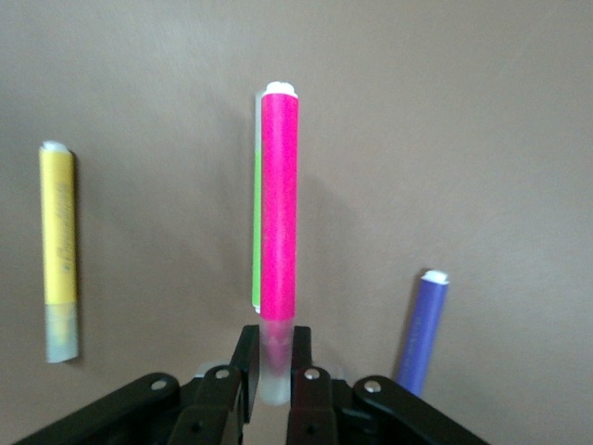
Q1. Give the true size of the pink marker seen at (x=279, y=101) along its longest axis. I need it in centimetres. Roughly is fine. Tell me briefly.
A1. About 12 cm, I think.

